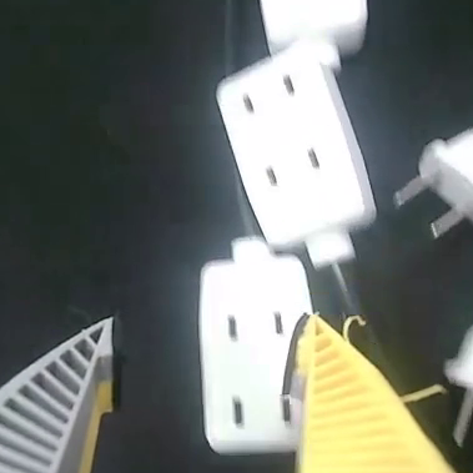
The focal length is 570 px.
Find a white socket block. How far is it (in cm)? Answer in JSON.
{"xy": [247, 363], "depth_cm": 13.8}
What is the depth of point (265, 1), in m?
0.16
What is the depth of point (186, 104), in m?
0.18
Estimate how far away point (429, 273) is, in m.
0.15
